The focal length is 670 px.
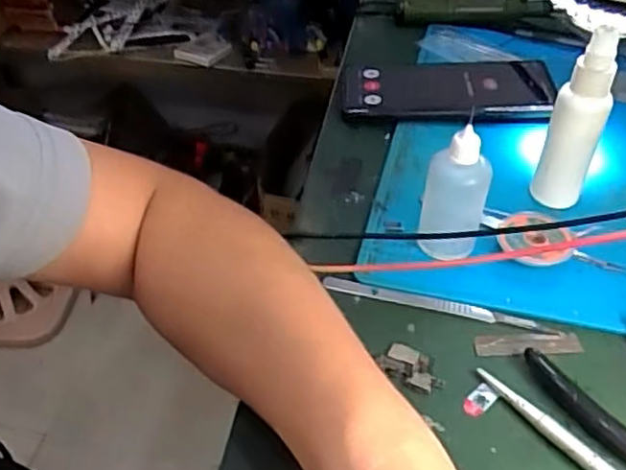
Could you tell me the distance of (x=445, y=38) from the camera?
0.627m

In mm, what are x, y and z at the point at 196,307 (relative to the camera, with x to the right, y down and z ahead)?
(-55, 34, 312)

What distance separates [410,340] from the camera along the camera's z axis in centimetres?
35.9

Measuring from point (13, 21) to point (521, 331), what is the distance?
104.7 cm

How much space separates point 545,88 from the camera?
53.6cm

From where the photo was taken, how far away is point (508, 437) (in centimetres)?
31.6

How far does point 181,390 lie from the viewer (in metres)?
1.304

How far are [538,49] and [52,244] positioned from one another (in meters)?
0.477

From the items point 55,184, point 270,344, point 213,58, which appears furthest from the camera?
point 213,58

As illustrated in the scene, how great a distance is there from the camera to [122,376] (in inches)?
51.83

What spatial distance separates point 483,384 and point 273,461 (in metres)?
0.114

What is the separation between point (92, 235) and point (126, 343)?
41.39 inches

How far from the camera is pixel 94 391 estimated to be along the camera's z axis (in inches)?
51.38

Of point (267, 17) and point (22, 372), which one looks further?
point (22, 372)

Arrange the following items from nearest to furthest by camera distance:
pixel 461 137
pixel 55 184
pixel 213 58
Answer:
pixel 55 184 < pixel 461 137 < pixel 213 58

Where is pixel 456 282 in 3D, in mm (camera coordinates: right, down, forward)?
(84, 28, 386)

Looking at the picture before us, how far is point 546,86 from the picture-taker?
0.537 meters

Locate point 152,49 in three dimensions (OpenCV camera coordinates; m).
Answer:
(-0.268, -0.310, 1.121)

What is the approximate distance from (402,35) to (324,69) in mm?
439

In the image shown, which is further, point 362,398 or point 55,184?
point 55,184

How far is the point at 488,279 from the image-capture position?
0.387m

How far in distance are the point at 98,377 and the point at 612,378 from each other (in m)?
1.146
